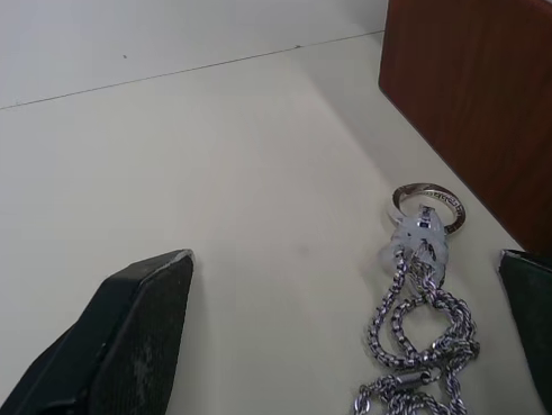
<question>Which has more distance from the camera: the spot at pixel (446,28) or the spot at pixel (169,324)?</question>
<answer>spot at pixel (446,28)</answer>
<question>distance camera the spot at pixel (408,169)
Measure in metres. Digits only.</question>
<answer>0.130</answer>
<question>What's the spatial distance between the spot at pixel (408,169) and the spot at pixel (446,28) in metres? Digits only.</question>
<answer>0.039</answer>
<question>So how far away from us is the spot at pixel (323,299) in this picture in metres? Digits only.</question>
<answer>0.104</answer>
